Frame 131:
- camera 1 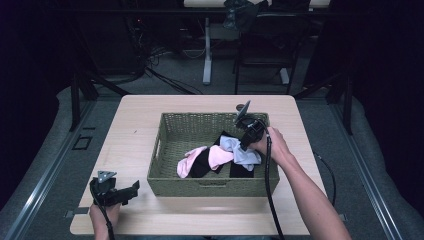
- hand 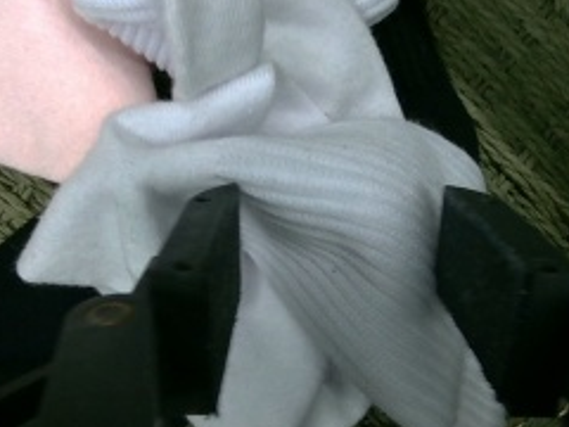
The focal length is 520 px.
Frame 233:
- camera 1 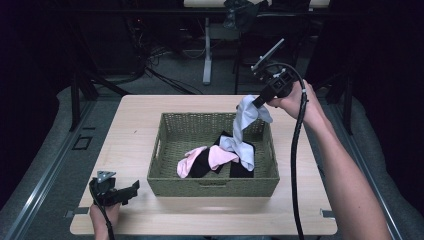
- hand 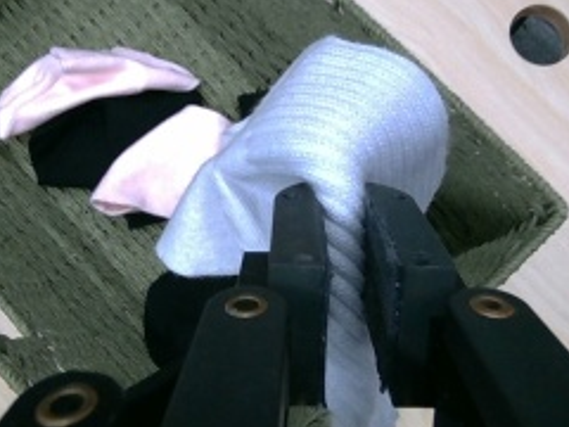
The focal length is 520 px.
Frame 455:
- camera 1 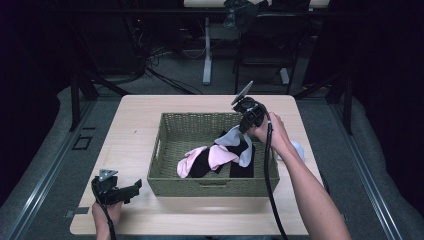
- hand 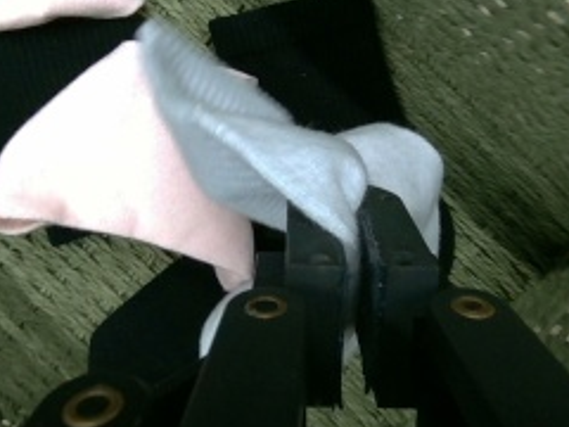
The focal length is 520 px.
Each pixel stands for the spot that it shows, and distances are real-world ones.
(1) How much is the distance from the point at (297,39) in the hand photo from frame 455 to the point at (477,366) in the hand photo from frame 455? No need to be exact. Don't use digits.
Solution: One hundred ninety-three millimetres.
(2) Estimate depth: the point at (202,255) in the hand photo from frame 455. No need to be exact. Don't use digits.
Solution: Two hundred seven millimetres.
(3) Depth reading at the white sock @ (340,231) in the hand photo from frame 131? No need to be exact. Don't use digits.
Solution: Ninety-four millimetres.
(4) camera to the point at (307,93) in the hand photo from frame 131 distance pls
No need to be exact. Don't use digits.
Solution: One hundred eleven millimetres.
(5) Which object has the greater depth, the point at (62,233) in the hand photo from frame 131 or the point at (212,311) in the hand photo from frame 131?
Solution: The point at (62,233) in the hand photo from frame 131.
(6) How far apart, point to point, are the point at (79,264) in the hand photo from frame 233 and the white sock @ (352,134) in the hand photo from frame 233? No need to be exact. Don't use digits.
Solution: Three hundred ten millimetres.
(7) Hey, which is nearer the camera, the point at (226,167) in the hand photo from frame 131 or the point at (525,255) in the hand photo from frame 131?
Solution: The point at (525,255) in the hand photo from frame 131.
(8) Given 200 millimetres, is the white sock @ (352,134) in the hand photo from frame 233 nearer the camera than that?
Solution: Yes.
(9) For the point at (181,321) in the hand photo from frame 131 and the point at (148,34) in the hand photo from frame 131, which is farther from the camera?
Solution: The point at (148,34) in the hand photo from frame 131.
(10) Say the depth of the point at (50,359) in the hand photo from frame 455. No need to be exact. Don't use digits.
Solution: Two hundred forty-one millimetres.
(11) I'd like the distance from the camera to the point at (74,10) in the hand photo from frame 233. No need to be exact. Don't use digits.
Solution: Three hundred ninety-three millimetres.
